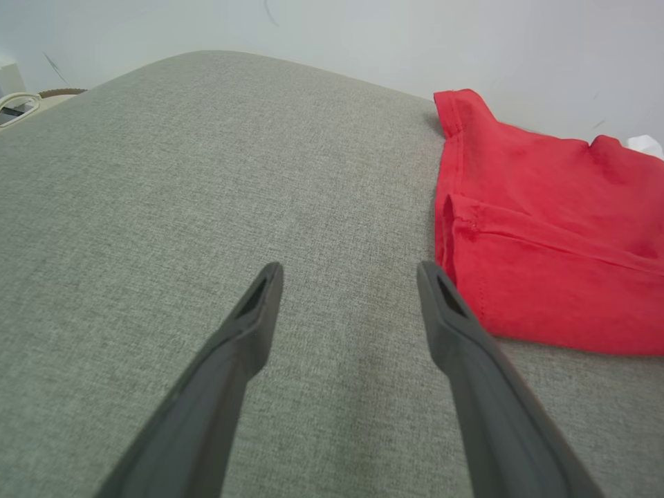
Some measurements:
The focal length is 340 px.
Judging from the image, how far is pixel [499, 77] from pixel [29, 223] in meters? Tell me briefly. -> The direct distance between pixel [499, 77] and pixel [29, 223] works out to 0.585 meters.
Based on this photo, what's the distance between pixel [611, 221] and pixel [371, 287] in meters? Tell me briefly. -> Measured in 3D, the distance from pixel [611, 221] to pixel [371, 287] is 0.183 meters.
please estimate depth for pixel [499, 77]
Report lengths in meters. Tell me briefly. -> Pixel [499, 77] sits 0.501 meters from the camera.
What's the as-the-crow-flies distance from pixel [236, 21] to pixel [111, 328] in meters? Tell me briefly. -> The direct distance between pixel [236, 21] and pixel [111, 328] works out to 0.556 meters.
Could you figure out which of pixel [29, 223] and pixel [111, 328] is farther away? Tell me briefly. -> Between pixel [29, 223] and pixel [111, 328], the greater distance from the camera belongs to pixel [29, 223].
